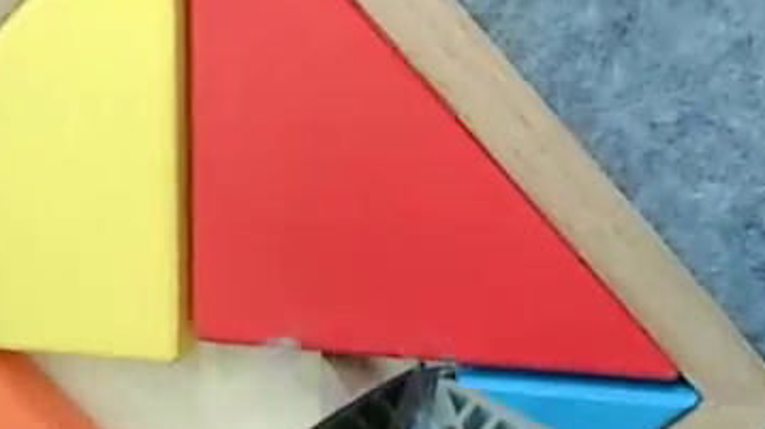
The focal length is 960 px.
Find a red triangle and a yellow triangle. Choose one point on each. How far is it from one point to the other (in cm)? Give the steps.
Red triangle: pixel (340, 188), depth ~ 13.0 cm
Yellow triangle: pixel (41, 188), depth ~ 13.3 cm
Difference in the image plane ~ 4.1 cm
Depth difference = 13.3 - 13.0 = 0.3 cm
Total distance = sqrt(difference in the image plane**2 + depth difference**2) = sqrt(4.1**2 + 0.3**2) = 4.1 cm
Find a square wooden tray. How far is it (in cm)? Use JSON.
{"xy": [447, 60], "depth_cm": 12.6}
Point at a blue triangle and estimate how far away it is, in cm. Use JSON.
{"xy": [575, 406], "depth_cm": 13.5}
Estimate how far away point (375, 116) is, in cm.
12.7
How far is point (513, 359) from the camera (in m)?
0.134
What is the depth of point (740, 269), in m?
0.139
